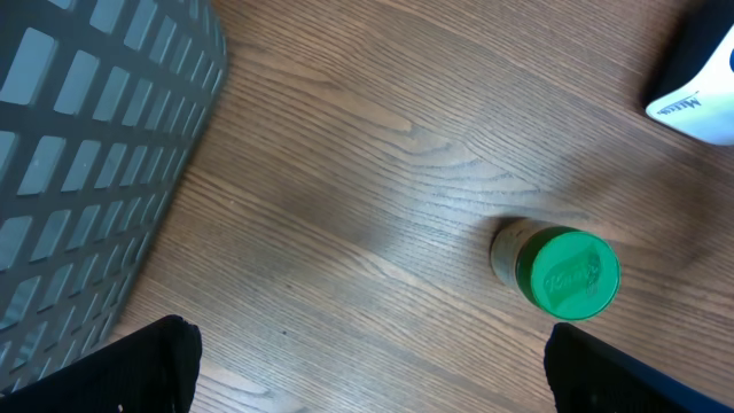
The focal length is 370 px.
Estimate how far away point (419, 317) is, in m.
0.351
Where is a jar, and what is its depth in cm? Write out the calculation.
Pixel: (554, 262)
Edge pixels: (535, 305), (574, 228)
Apparent size = √((574 − 535)² + (305 − 228)²) = 86 px
Actual size ≈ 6.1 cm
Depth = focal length × actual size ÷ apparent size = 370 × 6.1 ÷ 86 = 26.2 cm
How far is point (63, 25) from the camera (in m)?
0.131
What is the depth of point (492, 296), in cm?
35.0
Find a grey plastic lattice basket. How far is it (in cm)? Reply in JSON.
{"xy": [112, 63], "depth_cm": 16.6}
